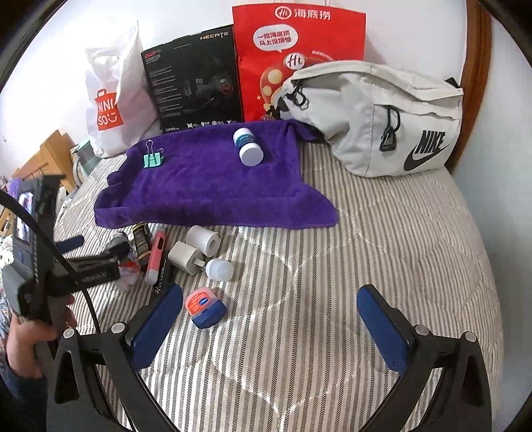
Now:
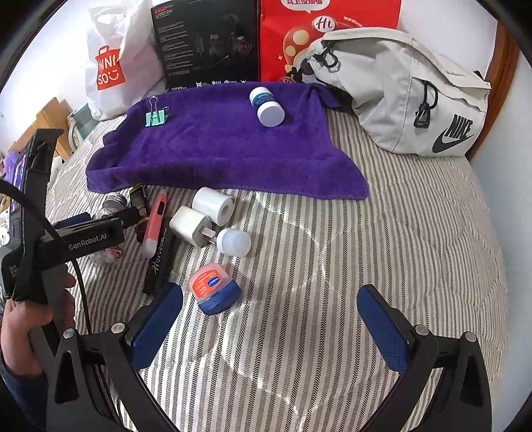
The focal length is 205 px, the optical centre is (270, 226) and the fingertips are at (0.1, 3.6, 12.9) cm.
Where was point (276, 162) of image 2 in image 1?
[253, 201]
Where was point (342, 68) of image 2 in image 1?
[311, 105]
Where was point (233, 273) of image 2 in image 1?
[220, 295]
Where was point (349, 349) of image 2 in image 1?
[320, 356]
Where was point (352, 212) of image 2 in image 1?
[322, 238]
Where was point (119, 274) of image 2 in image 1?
[127, 297]
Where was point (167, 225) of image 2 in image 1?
[166, 257]
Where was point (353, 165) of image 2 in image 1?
[322, 197]
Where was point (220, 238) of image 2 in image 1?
[208, 267]
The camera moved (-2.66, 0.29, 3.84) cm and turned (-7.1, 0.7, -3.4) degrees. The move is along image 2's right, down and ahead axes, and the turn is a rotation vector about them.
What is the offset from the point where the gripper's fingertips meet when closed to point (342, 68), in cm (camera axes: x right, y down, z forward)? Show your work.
Same point in image 1: (311, 105)
Lens distortion: too large to triangulate
Depth: about 19.5 cm
Right of the camera: about 9.4 cm
Down from the camera: about -20.4 cm
Offset = (right, down, depth) - fingertips = (9.4, -20.4, 19.5) - (0.1, 3.6, 12.9) = (9.3, -24.0, 6.6) cm
Is that point where the fingertips would close? no
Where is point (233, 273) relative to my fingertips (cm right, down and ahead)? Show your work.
Same point in image 1: (220, 295)
Lens distortion: too large to triangulate
Depth: about 17.1 cm
Right of the camera: about -3.2 cm
Down from the camera: about 4.1 cm
Offset = (right, down, depth) - fingertips = (-3.2, 4.1, 17.1) - (0.1, 3.6, 12.9) = (-3.3, 0.5, 4.2) cm
Is that point where the fingertips would close? no
